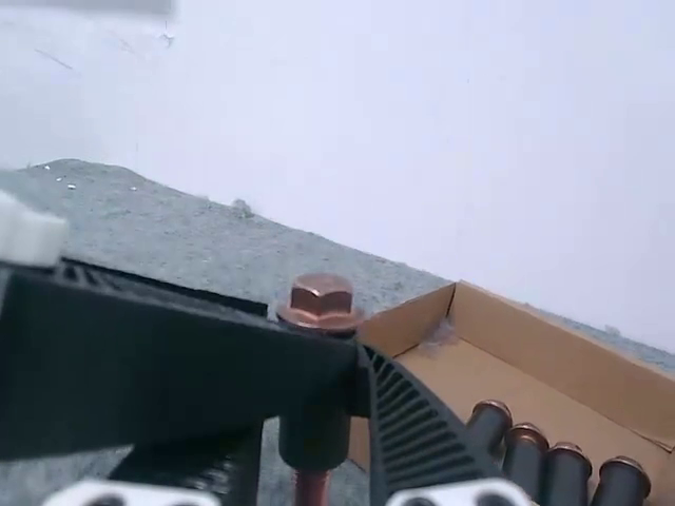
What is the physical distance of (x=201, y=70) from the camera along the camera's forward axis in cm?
55.9

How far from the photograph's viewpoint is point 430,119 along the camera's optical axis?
0.452 metres

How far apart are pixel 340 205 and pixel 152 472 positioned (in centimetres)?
45.3

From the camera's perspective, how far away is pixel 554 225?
42.6cm

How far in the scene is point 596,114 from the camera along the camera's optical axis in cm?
39.1

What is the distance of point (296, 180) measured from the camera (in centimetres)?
53.8

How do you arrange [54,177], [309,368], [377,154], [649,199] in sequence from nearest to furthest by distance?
[309,368], [649,199], [377,154], [54,177]

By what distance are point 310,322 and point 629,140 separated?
1.230 feet

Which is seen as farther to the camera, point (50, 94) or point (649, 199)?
point (50, 94)

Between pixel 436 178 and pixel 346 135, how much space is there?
0.106m

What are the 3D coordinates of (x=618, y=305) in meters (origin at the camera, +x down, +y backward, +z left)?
(0.045, -0.418, -0.236)

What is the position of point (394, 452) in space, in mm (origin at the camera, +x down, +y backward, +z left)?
(36, -86, -8)

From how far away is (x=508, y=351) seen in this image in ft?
1.081

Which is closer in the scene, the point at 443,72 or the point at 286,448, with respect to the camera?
the point at 286,448

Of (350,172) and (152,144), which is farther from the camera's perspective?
(152,144)

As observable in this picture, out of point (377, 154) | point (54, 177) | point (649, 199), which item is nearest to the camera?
point (649, 199)

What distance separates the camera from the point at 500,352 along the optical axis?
33.4 centimetres

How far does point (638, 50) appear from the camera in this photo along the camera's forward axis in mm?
368

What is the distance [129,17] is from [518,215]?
20.50 inches

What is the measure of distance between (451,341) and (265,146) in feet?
1.052

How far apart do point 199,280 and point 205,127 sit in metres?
0.259

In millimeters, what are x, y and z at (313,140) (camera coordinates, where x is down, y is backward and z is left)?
(-122, -515, 38)

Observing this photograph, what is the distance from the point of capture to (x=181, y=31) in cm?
55.8
